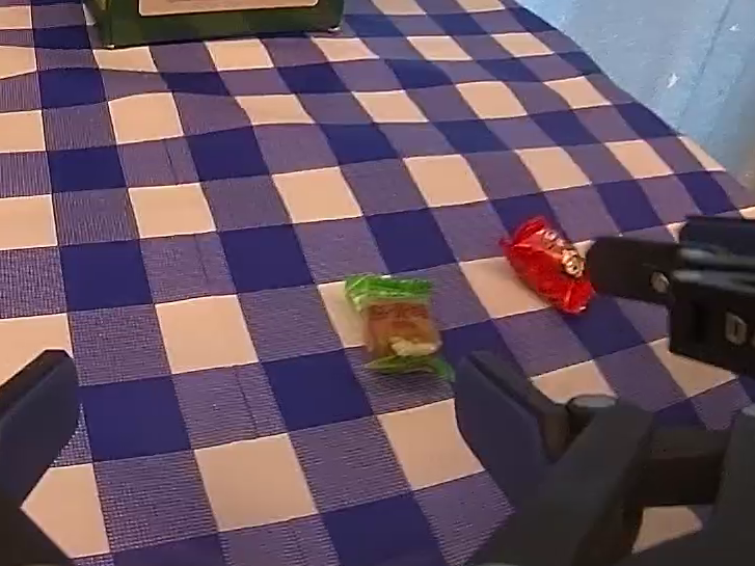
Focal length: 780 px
Suppose the red candy located at (545, 265) slid a tiny bit left within the picture. Would its on-screen distance from the green candy located at (396, 324) grow?
=> no
If you numbered the red candy located at (545, 265) and the green candy located at (396, 324) from left to right, which would get number 1: the green candy located at (396, 324) or the red candy located at (545, 265)?
=> the green candy
